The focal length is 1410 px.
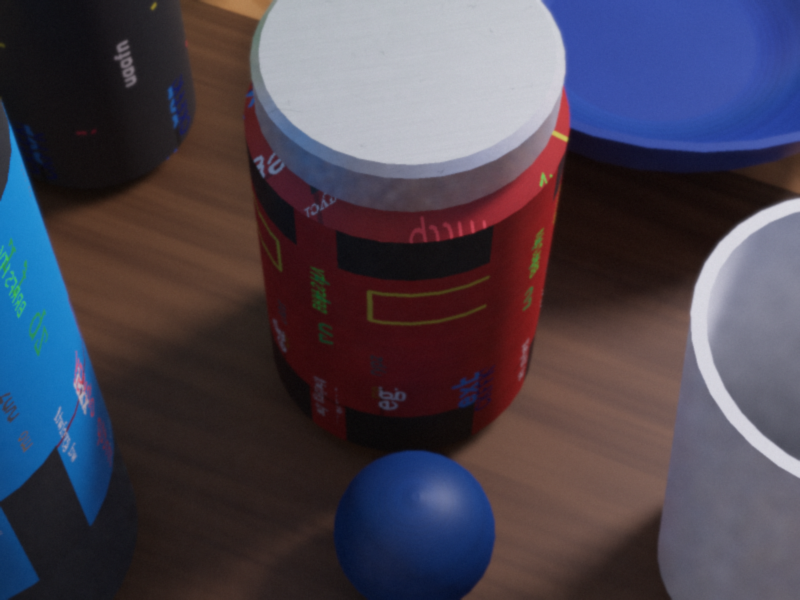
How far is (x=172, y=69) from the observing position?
1.340ft

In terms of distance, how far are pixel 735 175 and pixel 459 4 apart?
160 mm

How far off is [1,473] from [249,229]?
158 millimetres

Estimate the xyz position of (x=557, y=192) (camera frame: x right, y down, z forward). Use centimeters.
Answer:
(3.6, -2.5, 32.2)

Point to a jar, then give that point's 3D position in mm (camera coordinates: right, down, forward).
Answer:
[405,207], at (1, -19, 291)

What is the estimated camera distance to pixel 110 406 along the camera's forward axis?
389 millimetres

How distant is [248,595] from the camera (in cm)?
35.9

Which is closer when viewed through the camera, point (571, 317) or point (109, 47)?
point (109, 47)

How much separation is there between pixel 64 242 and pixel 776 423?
21.1 centimetres

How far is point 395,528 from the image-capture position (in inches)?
12.93

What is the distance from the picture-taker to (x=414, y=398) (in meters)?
0.351

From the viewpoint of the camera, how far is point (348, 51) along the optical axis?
0.299 metres

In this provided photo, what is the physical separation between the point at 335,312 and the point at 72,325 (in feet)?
0.204

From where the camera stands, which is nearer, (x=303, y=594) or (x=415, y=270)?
(x=415, y=270)

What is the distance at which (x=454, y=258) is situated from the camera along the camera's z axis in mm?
303

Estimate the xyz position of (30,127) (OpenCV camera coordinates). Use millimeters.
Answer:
(-105, -49, 403)

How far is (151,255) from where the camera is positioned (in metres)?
0.417

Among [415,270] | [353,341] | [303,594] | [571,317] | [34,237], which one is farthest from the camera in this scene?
[571,317]
